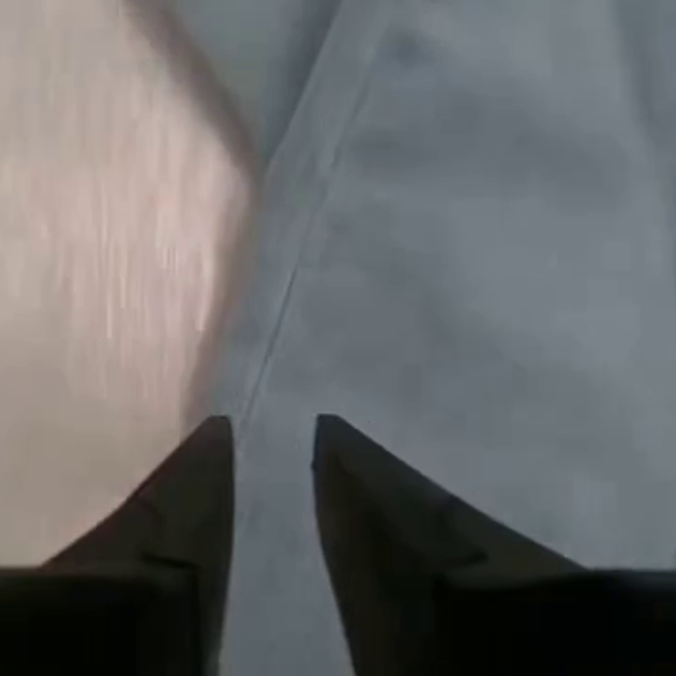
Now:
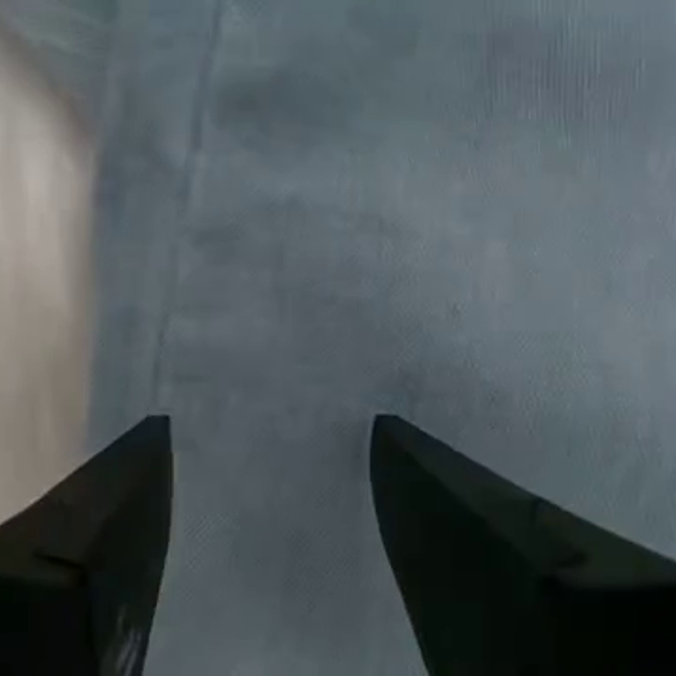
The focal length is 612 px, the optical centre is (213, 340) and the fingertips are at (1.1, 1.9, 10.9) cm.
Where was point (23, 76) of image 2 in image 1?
[206, 99]
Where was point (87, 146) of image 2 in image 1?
[250, 171]
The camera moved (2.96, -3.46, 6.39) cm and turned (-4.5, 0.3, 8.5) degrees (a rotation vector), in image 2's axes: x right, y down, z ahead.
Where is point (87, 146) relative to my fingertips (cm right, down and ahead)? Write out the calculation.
Match in image 1: (250, 171)
Lens distortion: small
Corrected for the turn = (250, 171) rotated by (4.5, -0.3, -8.5) degrees = (218, 115)
Disparity in x = 218 - 87 = 131 px
Pixels from centre = 218 - 213 = 5 px
Depth = (focal length · move right - pixels from centre · move ahead) / disparity = (612 · 2.96 - 5 · 6.39) / 131 = (1811.52 - 31.95) / 131 = 1779.57 / 131 = 13.6 cm
Right of the camera = (x - centre x) · depth / focal length = (87 - 213) · 13.6 / 612 = -2.8 cm
Down from the camera = (y - centre y) · depth / focal length = (146 - 340) · 13.6 / 612 = -4.3 cm
From the fingertips = (right, down, depth) - fingertips = (-2.8, -4.3, 13.6) - (1.1, 1.9, 10.9) = (-3.9, -6.2, 2.7) cm
Between the fingers? no
